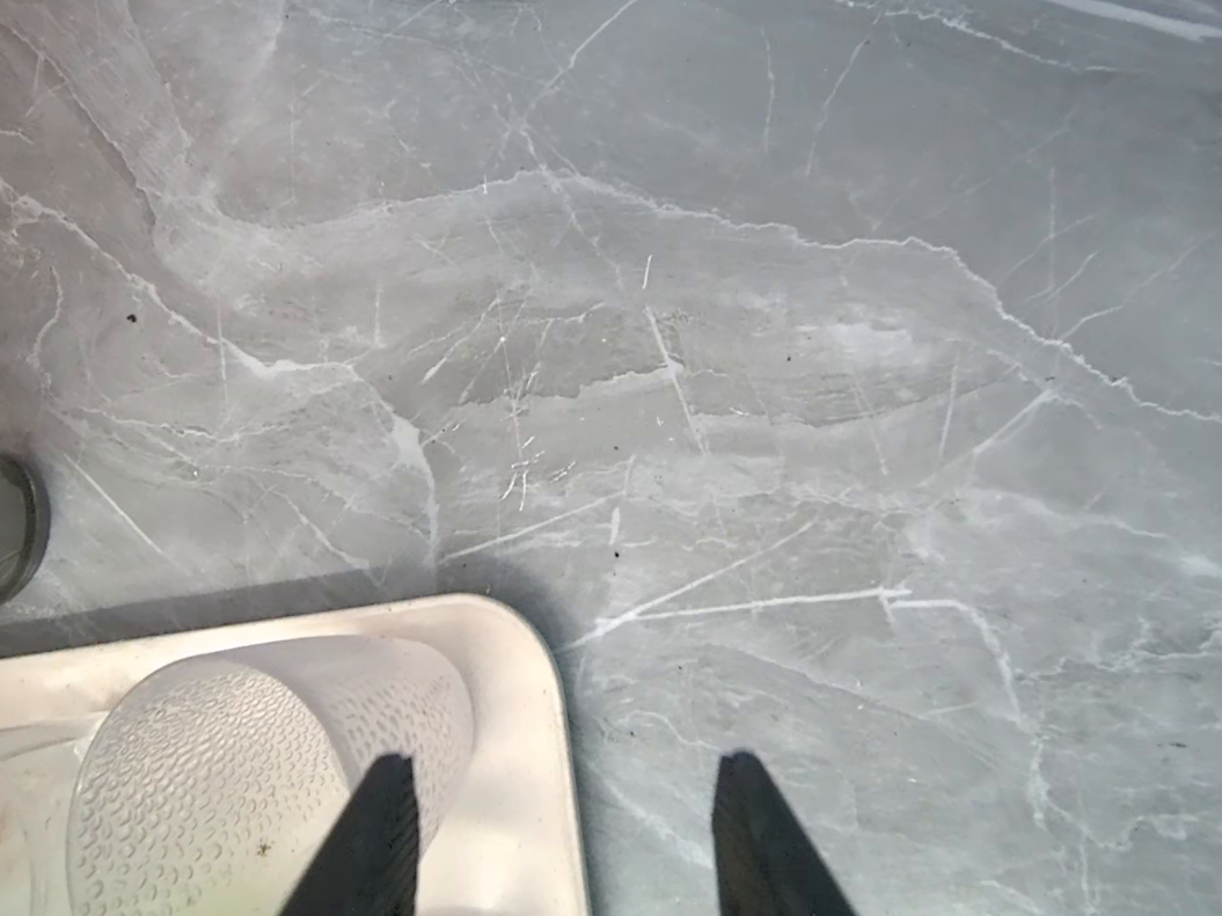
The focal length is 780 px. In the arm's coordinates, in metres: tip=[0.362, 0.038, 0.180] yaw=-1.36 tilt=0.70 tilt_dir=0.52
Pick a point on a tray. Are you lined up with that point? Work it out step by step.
Tray: pixel (500, 871)
Going straight down, the gripper lands at: (698, 617)
Error right in the image ≈ -0.066 m
Error up in the image ≈ -0.075 m
Image right, in the arm's axes = (cos(yaw), sin(yaw)) = (cos(-1.36), sin(-1.36)) = (0.209, -0.978)
Image up, in the arm's axes = (-sin(yaw), cos(yaw)) = (0.978, 0.209)
Move = error right × image right + error up × image up = -0.066 × (0.209, -0.978) + (-0.075) × (0.978, 0.209) = (-0.087, 0.049) m
Target = tip + move = (0.362, 0.038) + (-0.087, 0.049) = (0.275, 0.087) m
Distance to move = √((-0.087)² + 0.049²) = 0.100 m
Lined up (within 0.02 m)? 0.100 ≥ 0.02, so no
